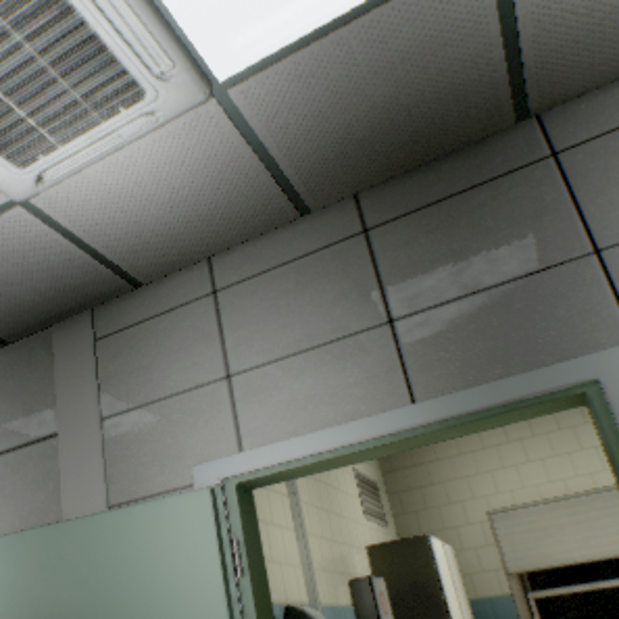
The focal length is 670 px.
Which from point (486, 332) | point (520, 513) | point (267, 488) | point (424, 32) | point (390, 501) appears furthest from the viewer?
point (390, 501)

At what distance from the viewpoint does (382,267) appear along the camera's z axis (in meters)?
3.23

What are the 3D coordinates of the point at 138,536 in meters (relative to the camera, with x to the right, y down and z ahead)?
(-0.80, 1.07, 2.95)

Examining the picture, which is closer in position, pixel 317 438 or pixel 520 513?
pixel 317 438

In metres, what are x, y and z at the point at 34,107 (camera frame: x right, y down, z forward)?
(-1.01, -0.74, 2.37)

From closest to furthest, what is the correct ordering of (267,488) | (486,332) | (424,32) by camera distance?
(424,32) < (486,332) < (267,488)

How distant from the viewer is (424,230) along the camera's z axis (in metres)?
3.23

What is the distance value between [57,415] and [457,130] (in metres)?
2.46

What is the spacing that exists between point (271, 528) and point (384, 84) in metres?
2.75

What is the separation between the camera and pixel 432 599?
18.9 feet

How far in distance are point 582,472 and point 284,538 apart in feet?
13.3

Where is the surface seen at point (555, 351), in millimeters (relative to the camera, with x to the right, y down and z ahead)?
(915, 181, 2831)

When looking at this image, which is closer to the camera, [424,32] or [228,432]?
[424,32]

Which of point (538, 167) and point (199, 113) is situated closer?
point (199, 113)

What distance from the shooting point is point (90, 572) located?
9.63 feet

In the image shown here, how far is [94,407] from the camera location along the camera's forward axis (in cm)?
347

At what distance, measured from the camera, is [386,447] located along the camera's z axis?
2.94 meters

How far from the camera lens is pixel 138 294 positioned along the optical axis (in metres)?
3.68

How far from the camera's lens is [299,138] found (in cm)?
297

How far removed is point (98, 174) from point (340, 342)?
4.32ft

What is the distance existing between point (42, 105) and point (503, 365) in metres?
2.04

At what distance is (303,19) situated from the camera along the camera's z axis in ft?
8.08

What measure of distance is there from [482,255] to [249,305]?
1.09 meters
